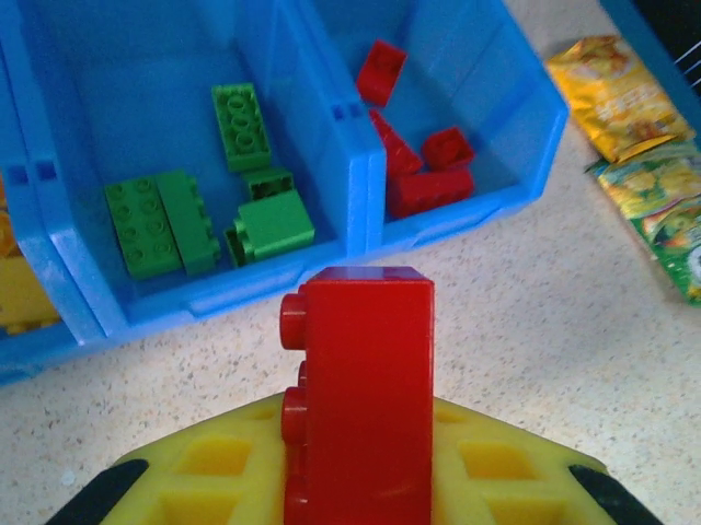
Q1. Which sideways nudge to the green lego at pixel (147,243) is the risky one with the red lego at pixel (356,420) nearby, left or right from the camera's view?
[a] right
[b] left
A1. [a]

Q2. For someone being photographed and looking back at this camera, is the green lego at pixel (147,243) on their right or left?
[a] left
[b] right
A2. [b]

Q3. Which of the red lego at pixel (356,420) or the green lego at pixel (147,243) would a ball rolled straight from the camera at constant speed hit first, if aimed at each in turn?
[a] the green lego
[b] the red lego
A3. [b]

